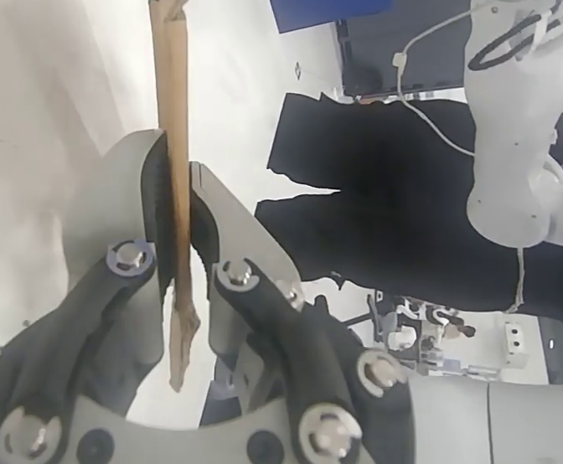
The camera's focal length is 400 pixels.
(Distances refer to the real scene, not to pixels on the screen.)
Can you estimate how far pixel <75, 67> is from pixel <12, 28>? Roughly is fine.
About 4cm

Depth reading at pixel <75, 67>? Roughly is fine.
About 20cm

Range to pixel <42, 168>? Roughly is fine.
About 18cm

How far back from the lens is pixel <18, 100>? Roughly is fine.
About 17cm

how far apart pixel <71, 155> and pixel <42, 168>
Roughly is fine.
About 2cm

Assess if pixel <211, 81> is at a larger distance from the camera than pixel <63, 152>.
Yes

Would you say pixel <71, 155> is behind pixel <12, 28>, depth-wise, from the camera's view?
Yes

